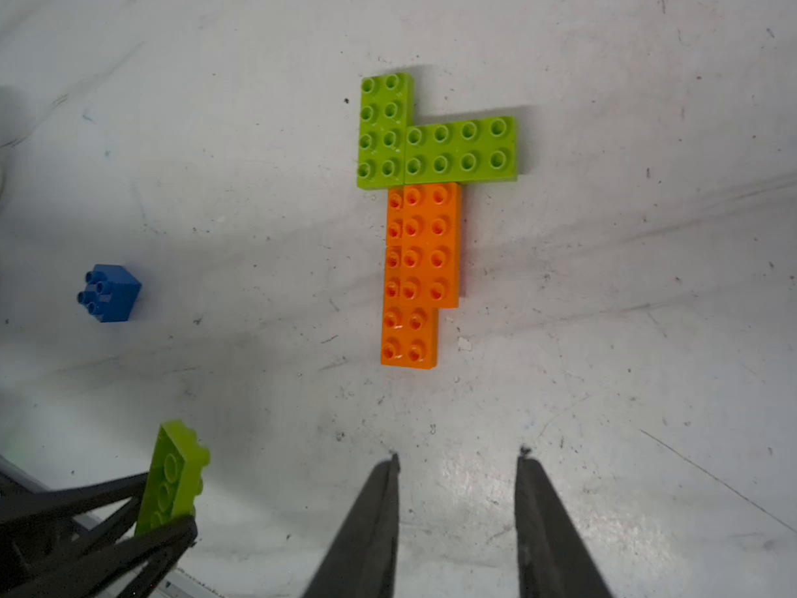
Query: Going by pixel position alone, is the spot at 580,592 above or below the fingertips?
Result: In the photo, the spot at 580,592 is below the fingertips.
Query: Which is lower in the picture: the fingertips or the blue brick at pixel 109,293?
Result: In the picture, the fingertips appear lower than the blue brick at pixel 109,293.
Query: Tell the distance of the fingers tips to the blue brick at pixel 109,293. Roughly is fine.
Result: The fingertips are 14 in from the blue brick at pixel 109,293.
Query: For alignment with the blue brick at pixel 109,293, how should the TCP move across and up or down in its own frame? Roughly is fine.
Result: In the end effector's frame, pointing the fingers straight at the blue brick at pixel 109,293 calls for a shift of 11 in to the left and 4 in down.
